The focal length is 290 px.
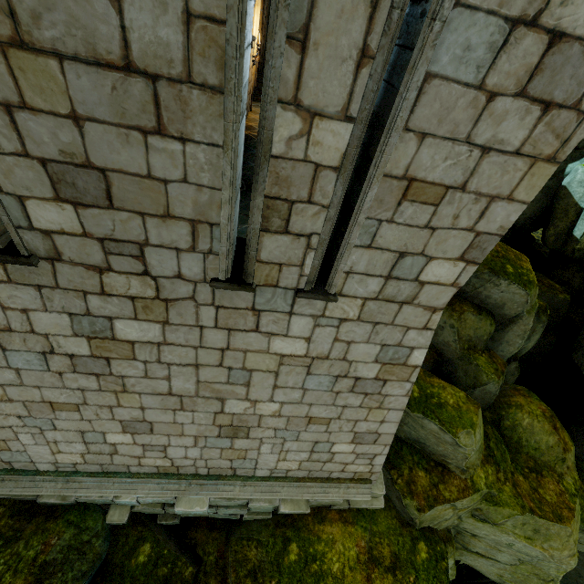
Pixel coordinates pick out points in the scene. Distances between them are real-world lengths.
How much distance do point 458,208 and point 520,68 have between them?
3.39 feet

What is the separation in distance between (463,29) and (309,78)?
3.24 ft

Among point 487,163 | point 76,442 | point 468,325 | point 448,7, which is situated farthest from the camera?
point 468,325

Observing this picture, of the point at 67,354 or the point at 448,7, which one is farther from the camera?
the point at 67,354

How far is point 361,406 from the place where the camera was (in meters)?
4.75

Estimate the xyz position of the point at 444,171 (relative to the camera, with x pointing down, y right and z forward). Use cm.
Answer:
(-102, 129, 246)

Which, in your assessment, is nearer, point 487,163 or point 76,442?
point 487,163

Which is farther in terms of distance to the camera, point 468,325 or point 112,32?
point 468,325

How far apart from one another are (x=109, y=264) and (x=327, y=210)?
2.31 m

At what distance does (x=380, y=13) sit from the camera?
5.83ft

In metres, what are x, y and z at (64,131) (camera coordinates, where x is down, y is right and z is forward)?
(-1.20, -1.70, 2.18)

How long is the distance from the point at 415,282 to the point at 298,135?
206cm

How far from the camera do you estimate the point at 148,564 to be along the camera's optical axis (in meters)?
5.30

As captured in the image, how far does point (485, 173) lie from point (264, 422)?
4489 millimetres

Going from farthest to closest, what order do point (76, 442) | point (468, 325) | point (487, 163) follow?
point (468, 325), point (76, 442), point (487, 163)

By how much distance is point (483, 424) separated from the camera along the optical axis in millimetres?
7695

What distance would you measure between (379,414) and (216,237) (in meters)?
3.97

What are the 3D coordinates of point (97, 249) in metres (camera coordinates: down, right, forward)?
(-0.42, -1.95, 2.92)

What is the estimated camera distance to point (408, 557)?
615 cm

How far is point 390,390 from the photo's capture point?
455 centimetres

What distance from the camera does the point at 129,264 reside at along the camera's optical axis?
306 cm

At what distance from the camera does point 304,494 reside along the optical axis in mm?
5965

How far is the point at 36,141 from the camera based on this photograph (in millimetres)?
2229
